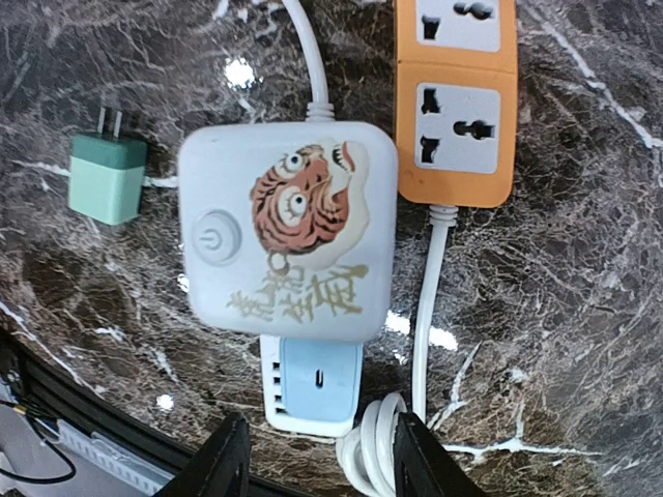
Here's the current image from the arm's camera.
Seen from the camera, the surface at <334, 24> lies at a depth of fifteen centimetres.
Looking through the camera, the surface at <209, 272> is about nine centimetres away.
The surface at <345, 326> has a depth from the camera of nine centimetres.
